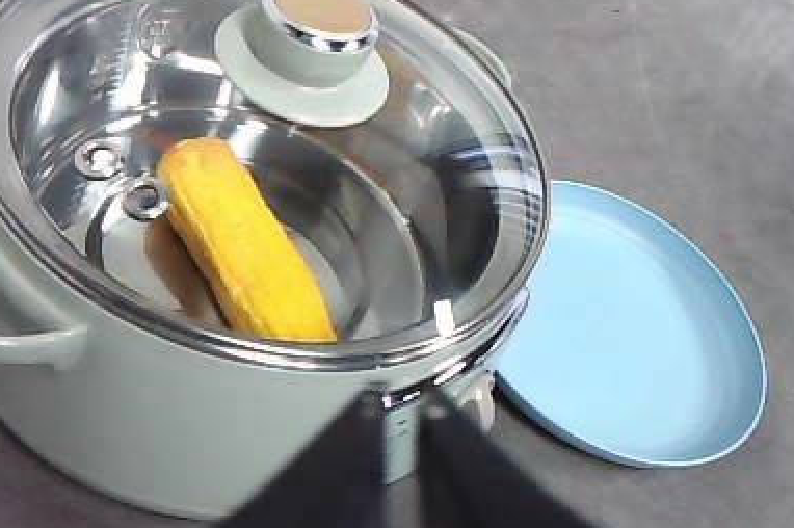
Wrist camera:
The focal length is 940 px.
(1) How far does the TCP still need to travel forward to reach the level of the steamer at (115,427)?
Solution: 18.0 cm in the pointing direction.
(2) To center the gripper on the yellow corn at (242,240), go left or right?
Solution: For the yellow corn at (242,240), it's left.
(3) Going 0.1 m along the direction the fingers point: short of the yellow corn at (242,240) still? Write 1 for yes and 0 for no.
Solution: 1
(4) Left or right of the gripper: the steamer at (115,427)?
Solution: For the steamer at (115,427), it's left.
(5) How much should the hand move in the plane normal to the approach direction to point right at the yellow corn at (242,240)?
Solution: Shift 6.8 cm left and 7.6 cm down.
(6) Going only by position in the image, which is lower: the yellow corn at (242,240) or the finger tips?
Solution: In the image, the finger tips appear lower than the yellow corn at (242,240).
